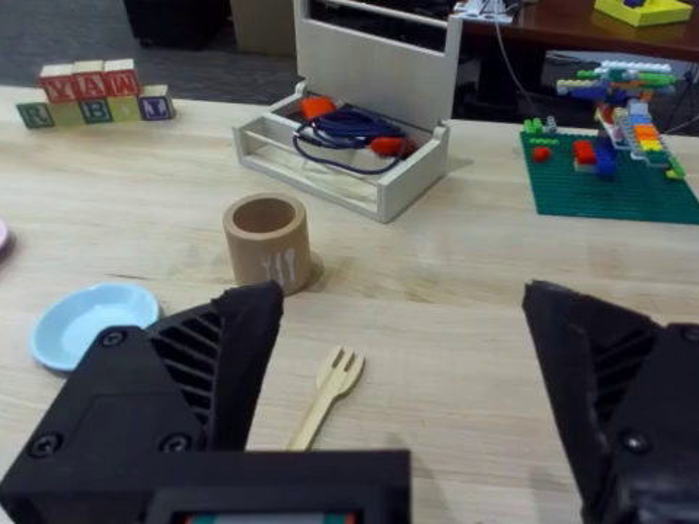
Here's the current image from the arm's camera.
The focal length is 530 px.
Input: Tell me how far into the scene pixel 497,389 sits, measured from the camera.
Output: Pixel 497,389 sits about 33.8 centimeters away.
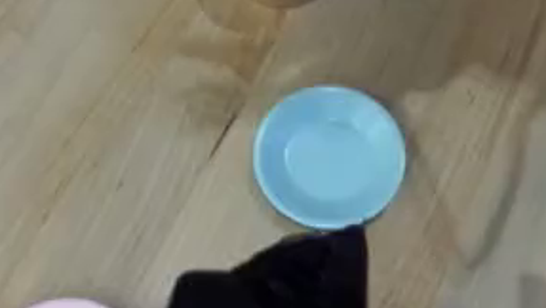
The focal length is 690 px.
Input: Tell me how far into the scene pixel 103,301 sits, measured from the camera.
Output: Pixel 103,301 sits about 34.8 centimeters away.
